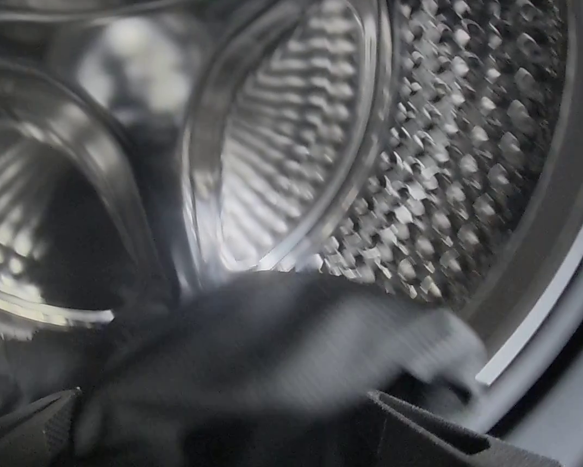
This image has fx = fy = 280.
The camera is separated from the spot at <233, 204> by 10 inches.
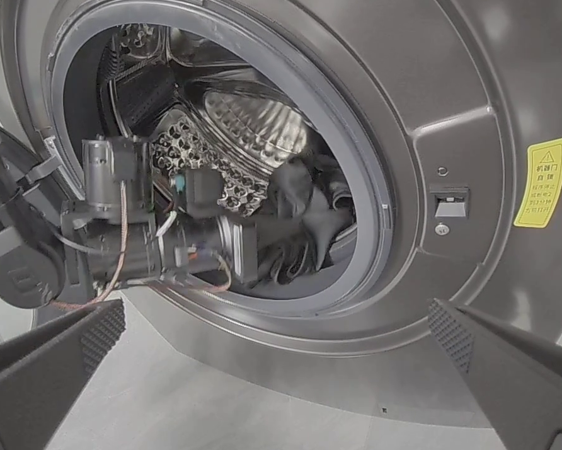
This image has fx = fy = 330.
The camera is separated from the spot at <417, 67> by 5 inches.
